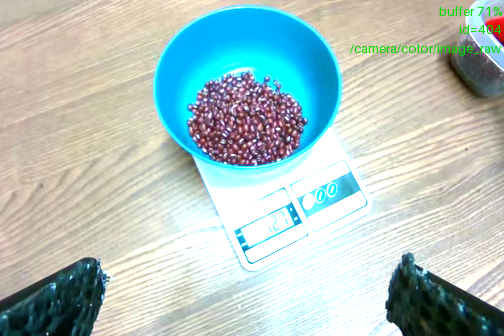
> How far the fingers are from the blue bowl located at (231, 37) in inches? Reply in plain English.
Measured from the fingertips, the blue bowl located at (231, 37) is 11.2 in away.
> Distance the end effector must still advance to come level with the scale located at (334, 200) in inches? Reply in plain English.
Moving straight along its axis, the tool tip reaches the level of the scale located at (334, 200) after 8.0 in.
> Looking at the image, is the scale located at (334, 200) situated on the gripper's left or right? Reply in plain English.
From the hand's current position, the scale located at (334, 200) is to the right.
